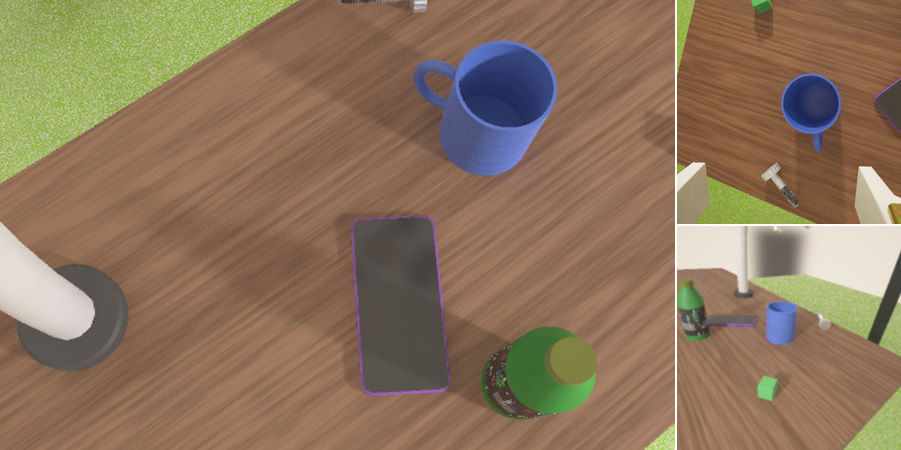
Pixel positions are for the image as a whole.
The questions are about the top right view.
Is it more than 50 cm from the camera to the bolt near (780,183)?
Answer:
Nope
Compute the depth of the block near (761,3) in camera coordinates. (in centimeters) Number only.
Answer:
34.0
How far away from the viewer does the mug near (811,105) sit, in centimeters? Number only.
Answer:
35.5
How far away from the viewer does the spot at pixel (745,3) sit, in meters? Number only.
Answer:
0.375
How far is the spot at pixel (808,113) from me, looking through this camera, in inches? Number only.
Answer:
14.0
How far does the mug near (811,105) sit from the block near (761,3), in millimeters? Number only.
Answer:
200
